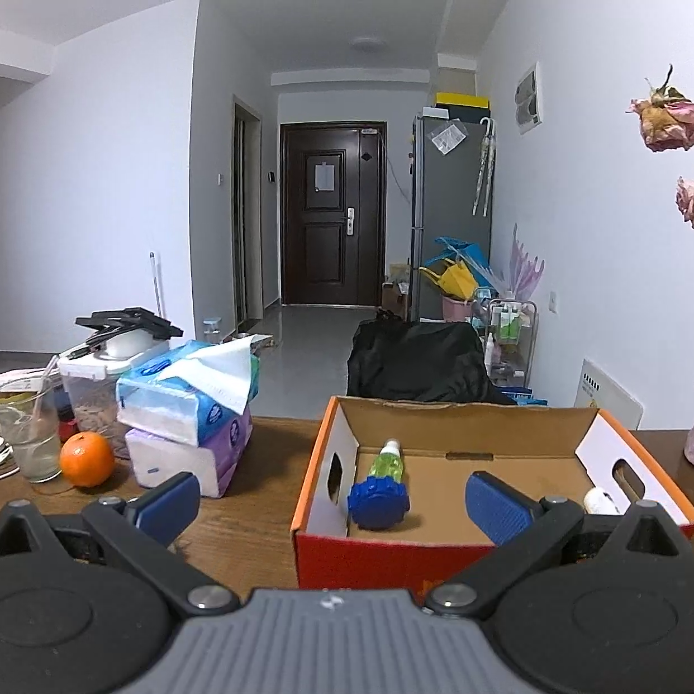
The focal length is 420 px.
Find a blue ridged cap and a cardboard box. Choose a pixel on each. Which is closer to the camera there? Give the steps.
Blue ridged cap: at (378, 500), depth ≈ 34.0 cm
Cardboard box: at (545, 452), depth ≈ 46.0 cm
Compare the depths: 34.0 < 46.0
Closer: blue ridged cap
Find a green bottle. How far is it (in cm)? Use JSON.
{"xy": [386, 462], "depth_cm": 41.5}
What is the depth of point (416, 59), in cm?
323.0
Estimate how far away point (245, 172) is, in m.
3.647
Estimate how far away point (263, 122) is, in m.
3.669
